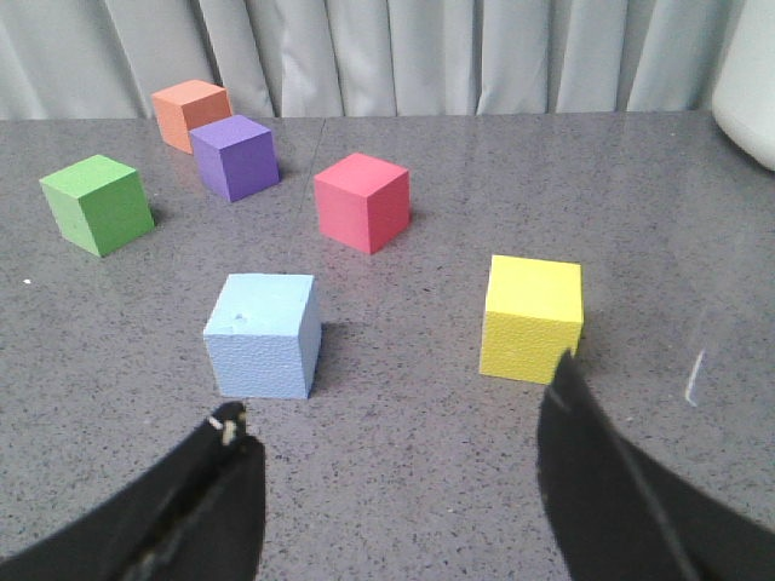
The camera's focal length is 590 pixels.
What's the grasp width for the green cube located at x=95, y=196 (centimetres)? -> About 8.4 cm.
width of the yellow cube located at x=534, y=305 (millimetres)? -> About 59 mm.
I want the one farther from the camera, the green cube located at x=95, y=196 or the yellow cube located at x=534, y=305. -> The green cube.
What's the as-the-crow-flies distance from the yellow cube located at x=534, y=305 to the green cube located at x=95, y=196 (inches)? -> About 14.9 in.
